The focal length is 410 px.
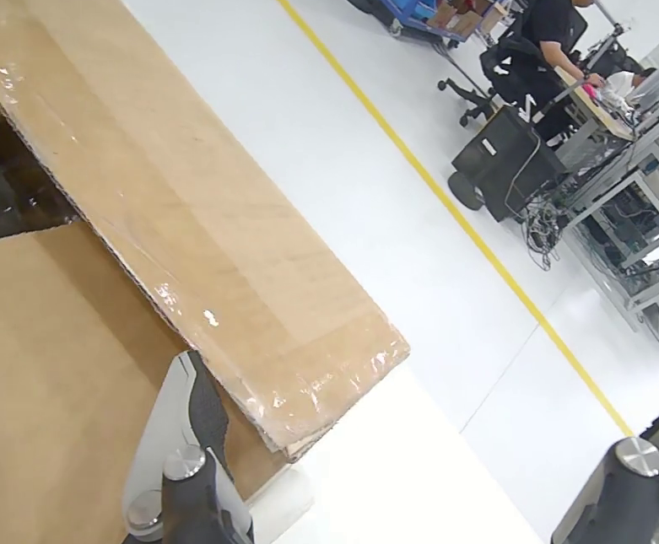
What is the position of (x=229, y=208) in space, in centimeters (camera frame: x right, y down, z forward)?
(-5.1, -2.9, 22.1)

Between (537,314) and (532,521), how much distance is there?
1.02 m

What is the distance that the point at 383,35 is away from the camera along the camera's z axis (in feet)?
10.09

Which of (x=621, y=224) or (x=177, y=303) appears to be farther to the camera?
(x=621, y=224)

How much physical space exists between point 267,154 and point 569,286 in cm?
189.3

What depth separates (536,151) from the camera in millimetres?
2194

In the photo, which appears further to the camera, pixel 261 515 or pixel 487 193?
pixel 487 193

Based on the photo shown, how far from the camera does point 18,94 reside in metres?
0.20

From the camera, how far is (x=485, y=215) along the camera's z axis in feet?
7.36

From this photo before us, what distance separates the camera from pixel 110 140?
21.1 centimetres

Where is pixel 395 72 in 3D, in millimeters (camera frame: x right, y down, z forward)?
(418, -1285, 2743)

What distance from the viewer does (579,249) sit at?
2765mm

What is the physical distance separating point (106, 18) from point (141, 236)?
0.17 m

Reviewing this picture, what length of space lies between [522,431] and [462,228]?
3.358 ft

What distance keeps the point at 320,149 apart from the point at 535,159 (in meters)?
1.28

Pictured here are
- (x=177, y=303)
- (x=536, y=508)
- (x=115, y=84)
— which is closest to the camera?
(x=177, y=303)

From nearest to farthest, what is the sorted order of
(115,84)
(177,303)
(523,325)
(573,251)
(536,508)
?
(177,303)
(115,84)
(536,508)
(523,325)
(573,251)

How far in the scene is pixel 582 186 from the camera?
2.92 m

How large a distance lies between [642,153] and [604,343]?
5.131ft

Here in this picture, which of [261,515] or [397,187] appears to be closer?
[261,515]

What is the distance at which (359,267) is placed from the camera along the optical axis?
1.48 meters

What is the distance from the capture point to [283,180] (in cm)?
155.7

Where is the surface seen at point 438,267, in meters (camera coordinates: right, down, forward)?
(0.453, 0.007, 1.713)
